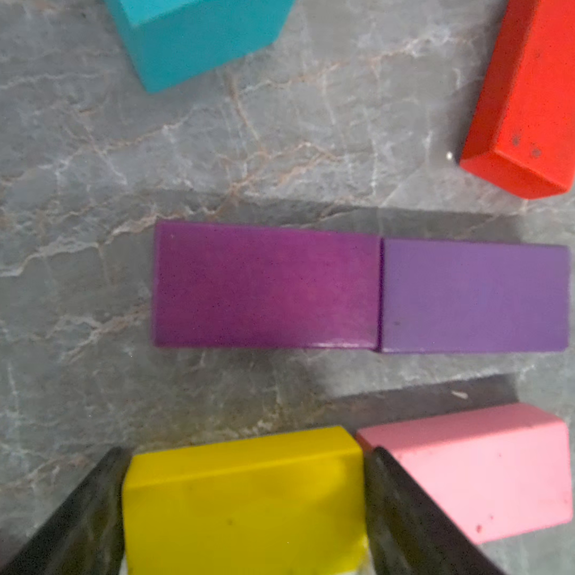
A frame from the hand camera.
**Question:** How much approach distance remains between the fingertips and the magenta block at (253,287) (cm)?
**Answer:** Roughly 1.4 cm

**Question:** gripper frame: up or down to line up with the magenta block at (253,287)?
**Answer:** Up

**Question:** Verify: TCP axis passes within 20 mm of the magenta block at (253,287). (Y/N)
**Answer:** N

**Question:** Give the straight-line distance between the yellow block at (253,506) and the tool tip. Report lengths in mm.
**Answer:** Roughly 11 mm

